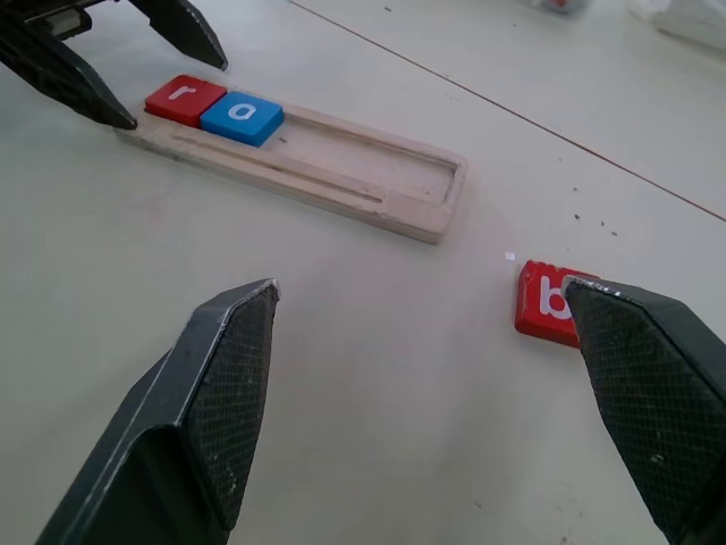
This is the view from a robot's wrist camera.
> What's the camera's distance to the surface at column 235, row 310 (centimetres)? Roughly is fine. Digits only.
8
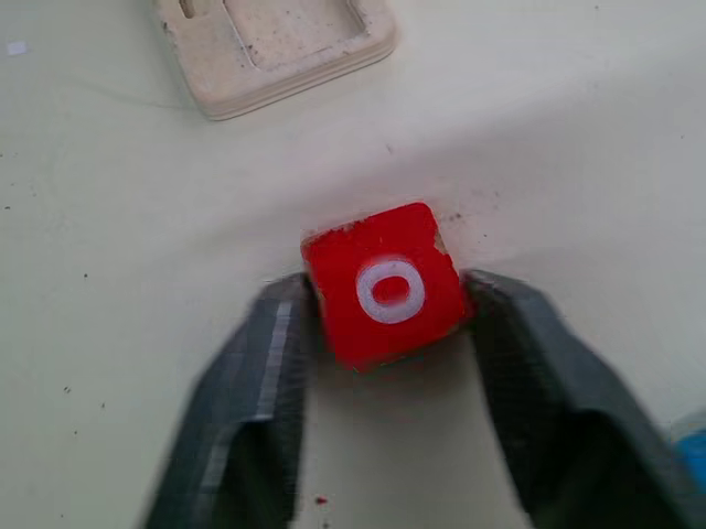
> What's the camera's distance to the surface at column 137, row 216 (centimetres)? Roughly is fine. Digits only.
11
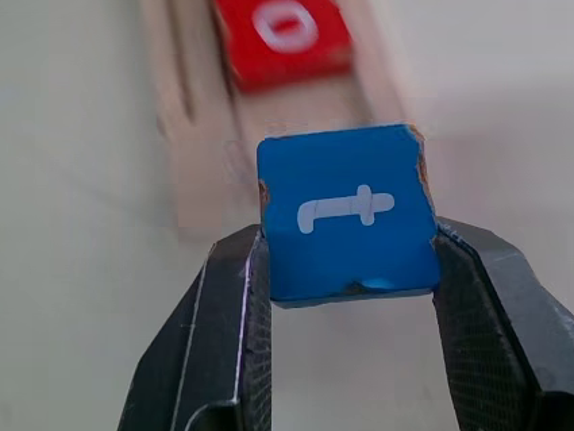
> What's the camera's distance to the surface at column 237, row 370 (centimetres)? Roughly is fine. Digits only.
6
